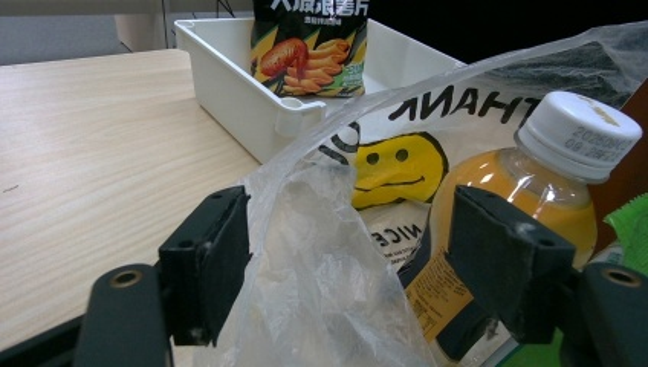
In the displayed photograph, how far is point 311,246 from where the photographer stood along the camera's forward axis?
7.52 inches

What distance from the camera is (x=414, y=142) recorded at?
0.954 feet

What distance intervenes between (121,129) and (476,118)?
319mm

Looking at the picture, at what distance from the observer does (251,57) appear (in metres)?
0.381

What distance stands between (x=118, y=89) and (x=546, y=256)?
0.419 meters

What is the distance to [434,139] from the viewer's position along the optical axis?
288 millimetres

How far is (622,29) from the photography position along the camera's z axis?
20.7 cm

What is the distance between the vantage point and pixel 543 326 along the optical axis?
0.070 metres

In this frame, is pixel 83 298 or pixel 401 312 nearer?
pixel 401 312

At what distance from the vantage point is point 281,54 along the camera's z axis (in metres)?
0.363

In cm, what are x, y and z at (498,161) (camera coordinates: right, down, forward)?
(6.7, -0.9, 12.7)

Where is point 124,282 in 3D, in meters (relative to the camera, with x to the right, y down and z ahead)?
(-0.038, 0.019, 0.062)

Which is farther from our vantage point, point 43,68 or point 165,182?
point 43,68

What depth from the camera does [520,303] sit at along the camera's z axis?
0.230 feet

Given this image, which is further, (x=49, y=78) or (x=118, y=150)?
(x=49, y=78)

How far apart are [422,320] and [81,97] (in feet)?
1.240

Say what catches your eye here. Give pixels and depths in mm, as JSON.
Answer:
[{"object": "yellow smiley", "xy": [398, 164], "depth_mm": 300}]

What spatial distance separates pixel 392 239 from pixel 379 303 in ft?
0.368
